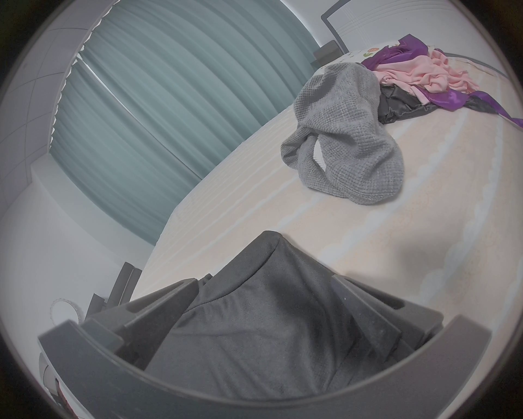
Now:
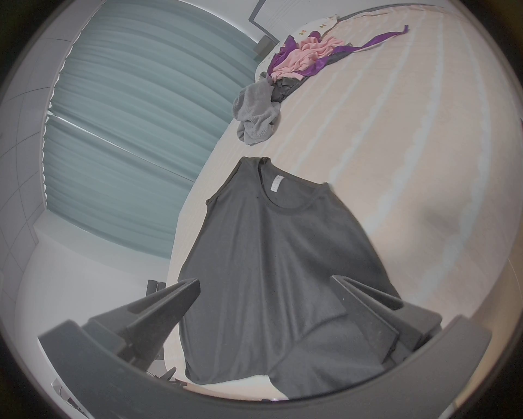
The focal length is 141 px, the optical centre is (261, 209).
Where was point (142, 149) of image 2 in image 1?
[156, 124]
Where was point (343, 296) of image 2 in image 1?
on the gripper
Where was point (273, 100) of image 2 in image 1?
[375, 115]
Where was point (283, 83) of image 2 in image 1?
[395, 95]
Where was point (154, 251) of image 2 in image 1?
[141, 233]
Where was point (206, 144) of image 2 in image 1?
[229, 142]
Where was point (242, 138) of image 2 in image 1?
[290, 161]
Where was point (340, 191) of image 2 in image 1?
out of view
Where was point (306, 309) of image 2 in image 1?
out of view
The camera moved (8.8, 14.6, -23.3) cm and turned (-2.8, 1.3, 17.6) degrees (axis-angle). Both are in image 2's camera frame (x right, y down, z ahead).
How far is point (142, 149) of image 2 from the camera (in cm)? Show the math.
Match in image 1: (156, 124)
Lens distortion: too large to triangulate
Depth by eye ≈ 119.0 cm
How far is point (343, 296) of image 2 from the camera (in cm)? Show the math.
Match in image 1: it moves with the camera, so can't triangulate
Depth by eye ≈ 7.1 cm
